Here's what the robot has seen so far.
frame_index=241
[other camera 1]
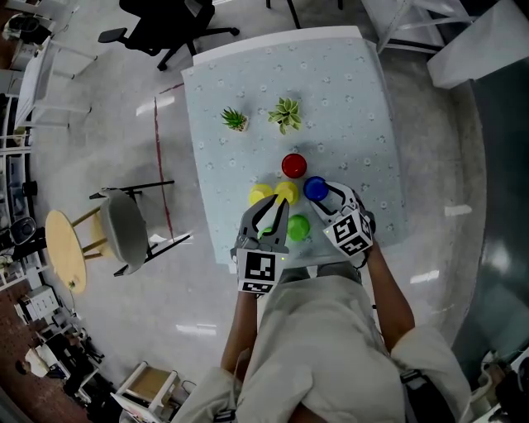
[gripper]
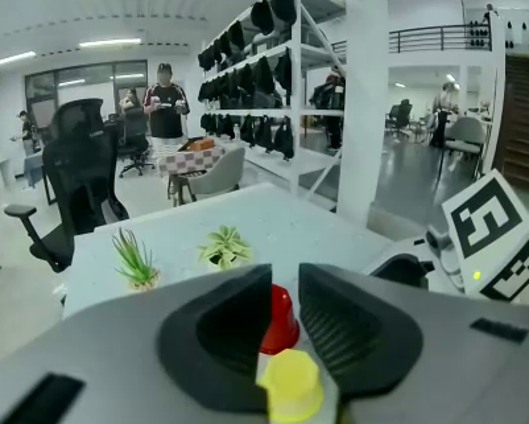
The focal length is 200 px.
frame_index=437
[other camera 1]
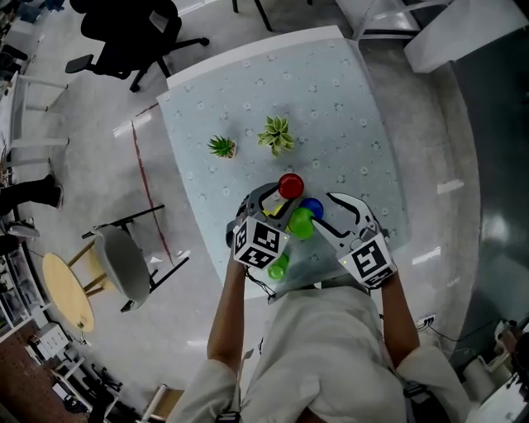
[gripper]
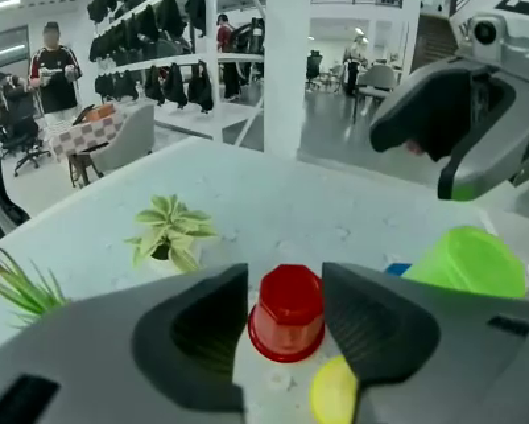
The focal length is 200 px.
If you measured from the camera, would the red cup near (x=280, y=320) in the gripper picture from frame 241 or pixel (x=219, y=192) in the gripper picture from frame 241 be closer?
red cup near (x=280, y=320) in the gripper picture from frame 241
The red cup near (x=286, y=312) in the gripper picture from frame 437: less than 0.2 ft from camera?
nope
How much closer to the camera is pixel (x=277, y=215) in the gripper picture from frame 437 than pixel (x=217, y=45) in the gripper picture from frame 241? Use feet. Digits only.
4.2
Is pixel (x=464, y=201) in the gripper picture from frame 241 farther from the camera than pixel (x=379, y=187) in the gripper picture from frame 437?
nope
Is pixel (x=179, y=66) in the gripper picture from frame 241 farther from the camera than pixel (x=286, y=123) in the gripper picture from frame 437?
yep
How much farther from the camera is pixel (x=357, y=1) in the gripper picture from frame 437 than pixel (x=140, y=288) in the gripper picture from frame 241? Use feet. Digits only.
10.4
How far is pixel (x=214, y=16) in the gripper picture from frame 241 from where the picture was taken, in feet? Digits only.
8.5
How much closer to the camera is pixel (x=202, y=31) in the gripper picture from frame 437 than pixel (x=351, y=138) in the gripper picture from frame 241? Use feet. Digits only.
1.8
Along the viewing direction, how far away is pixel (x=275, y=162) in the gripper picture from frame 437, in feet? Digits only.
1.5
